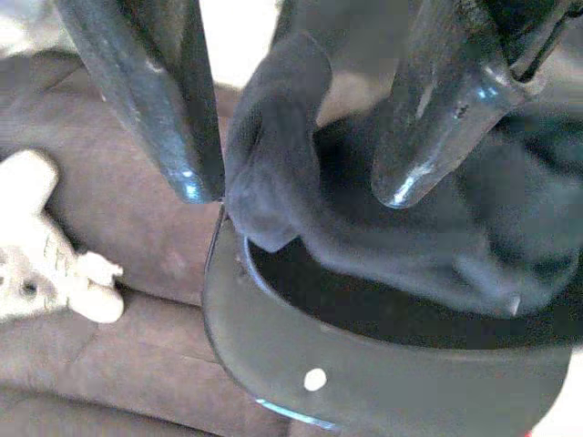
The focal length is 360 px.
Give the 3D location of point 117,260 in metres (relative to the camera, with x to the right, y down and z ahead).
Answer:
(-0.339, 0.075, 0.699)

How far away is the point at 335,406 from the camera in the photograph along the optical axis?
38.1 cm

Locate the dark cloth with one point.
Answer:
(301,209)

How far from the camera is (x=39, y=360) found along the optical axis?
709 mm

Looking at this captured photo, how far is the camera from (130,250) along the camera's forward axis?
0.688 m

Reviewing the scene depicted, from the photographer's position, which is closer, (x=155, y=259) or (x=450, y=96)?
(x=450, y=96)

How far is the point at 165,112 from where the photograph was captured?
62 millimetres

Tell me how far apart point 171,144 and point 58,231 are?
2.139 ft

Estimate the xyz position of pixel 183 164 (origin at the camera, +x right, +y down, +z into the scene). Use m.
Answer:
(-0.022, -0.012, 0.073)

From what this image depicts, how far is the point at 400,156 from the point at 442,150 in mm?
13

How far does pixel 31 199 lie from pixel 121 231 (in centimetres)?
15.2

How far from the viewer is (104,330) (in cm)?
74.6

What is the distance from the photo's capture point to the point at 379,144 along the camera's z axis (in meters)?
0.098

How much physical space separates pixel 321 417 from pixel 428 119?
388 mm

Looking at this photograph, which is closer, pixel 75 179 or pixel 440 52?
pixel 440 52

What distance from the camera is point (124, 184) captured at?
2.025 feet

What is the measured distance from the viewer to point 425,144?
72 mm

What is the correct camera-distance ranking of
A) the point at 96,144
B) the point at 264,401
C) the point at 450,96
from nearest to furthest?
the point at 450,96, the point at 264,401, the point at 96,144
